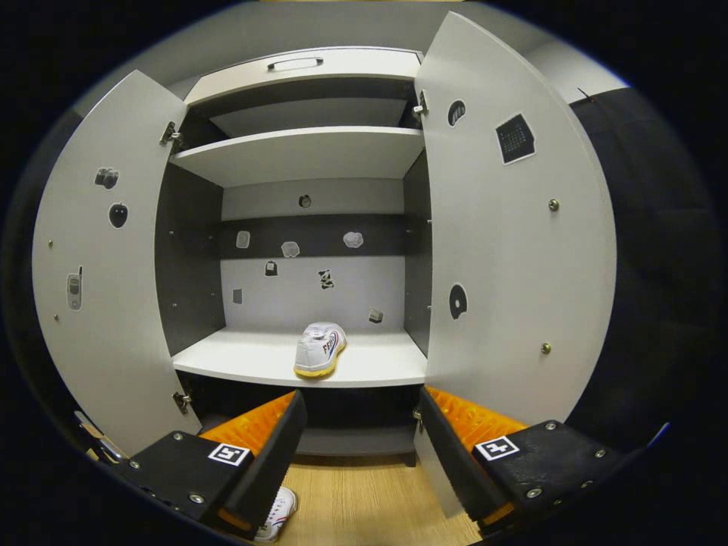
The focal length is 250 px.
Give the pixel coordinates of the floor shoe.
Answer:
(274, 514)

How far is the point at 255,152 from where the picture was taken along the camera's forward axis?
0.391 meters

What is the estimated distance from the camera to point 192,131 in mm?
353

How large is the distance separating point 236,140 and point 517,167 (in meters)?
0.450

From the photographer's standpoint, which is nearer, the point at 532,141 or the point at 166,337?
the point at 532,141

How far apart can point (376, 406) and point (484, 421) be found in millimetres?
487

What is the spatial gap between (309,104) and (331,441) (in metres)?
0.848

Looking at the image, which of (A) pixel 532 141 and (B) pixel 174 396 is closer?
(A) pixel 532 141

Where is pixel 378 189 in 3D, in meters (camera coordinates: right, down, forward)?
(0.039, -0.256, 0.617)

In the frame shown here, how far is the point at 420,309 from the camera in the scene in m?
0.477

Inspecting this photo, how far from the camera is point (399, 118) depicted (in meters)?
0.523

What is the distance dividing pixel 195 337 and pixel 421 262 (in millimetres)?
545

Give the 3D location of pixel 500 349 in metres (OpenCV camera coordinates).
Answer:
(0.115, 0.072, 0.167)

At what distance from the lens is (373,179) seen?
0.615 m

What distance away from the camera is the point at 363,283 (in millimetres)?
630

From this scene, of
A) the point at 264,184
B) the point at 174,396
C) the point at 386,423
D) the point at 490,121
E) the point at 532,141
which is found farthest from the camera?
the point at 264,184

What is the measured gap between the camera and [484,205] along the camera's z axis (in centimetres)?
19.6

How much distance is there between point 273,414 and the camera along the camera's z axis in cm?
10.9
